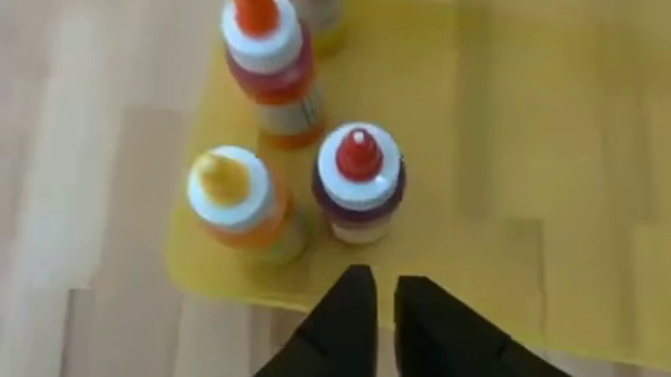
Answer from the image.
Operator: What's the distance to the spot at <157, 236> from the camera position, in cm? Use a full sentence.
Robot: The spot at <157, 236> sits 27.4 centimeters from the camera.
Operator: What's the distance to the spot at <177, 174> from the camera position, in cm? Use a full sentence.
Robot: The spot at <177, 174> sits 28.1 centimeters from the camera.
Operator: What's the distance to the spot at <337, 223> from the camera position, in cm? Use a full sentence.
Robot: The spot at <337, 223> sits 20.8 centimeters from the camera.
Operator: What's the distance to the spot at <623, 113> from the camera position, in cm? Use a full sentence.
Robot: The spot at <623, 113> sits 28.0 centimeters from the camera.
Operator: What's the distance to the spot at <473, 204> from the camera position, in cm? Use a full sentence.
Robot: The spot at <473, 204> sits 27.1 centimeters from the camera.
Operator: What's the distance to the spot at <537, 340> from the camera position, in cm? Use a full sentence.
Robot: The spot at <537, 340> sits 25.5 centimeters from the camera.
